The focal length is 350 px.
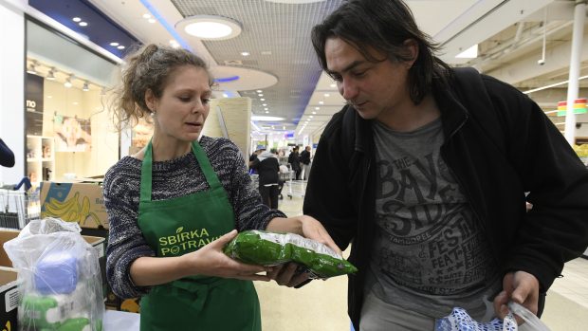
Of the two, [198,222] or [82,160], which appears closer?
[198,222]

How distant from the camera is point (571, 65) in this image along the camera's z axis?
6.20m

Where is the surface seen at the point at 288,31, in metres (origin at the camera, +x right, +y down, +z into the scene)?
(-0.09, -2.42, 6.29)

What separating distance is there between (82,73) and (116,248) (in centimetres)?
605

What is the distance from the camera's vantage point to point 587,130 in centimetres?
1630

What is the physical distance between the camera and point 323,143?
3.96ft

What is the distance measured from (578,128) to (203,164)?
2044cm

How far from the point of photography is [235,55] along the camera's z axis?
7930mm

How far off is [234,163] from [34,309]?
801mm

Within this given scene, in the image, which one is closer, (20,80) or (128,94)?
(128,94)

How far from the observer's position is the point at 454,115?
3.43ft

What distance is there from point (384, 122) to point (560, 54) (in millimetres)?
9567

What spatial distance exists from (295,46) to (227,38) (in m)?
1.61

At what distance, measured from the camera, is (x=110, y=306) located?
7.23 feet

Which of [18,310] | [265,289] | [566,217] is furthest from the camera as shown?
[265,289]

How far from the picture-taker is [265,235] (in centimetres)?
84

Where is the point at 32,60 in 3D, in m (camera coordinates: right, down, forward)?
(-3.52, -1.42, 4.68)

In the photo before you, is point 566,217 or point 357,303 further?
point 357,303

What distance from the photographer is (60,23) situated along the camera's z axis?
4.89 meters

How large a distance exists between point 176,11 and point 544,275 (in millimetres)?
5808

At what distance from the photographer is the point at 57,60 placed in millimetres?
5238

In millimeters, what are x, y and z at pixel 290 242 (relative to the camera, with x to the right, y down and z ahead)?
(-8, 182, 825)

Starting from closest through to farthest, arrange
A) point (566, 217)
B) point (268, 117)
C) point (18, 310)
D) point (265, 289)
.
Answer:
point (566, 217)
point (18, 310)
point (265, 289)
point (268, 117)
